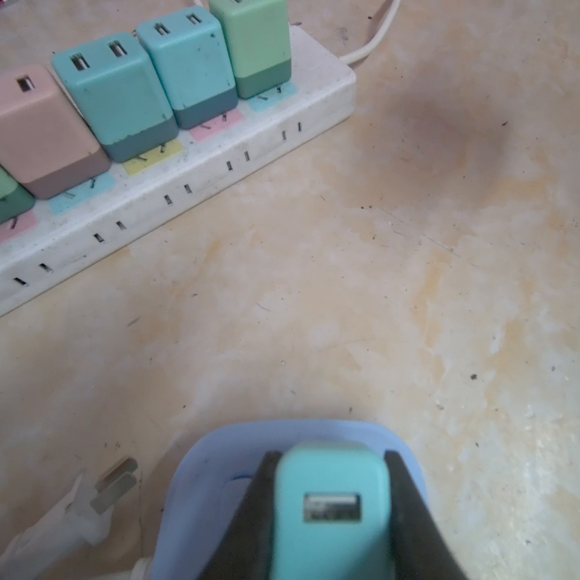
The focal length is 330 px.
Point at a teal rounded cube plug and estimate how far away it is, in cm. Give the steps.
Location: (107, 73)
Edges: (80, 112), (157, 77)
Apparent size = √((157 - 80)² + (112 - 77)²) = 85 px
Real size ≈ 4.0 cm
Depth = focal length · real size / apparent size = 330 · 4.0 / 85 = 15.5 cm
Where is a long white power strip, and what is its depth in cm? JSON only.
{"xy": [75, 228], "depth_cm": 17.2}
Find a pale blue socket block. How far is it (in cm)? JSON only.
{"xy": [100, 184], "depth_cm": 18.1}
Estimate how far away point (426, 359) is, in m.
0.17
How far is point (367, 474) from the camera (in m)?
0.07
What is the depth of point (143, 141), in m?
0.19
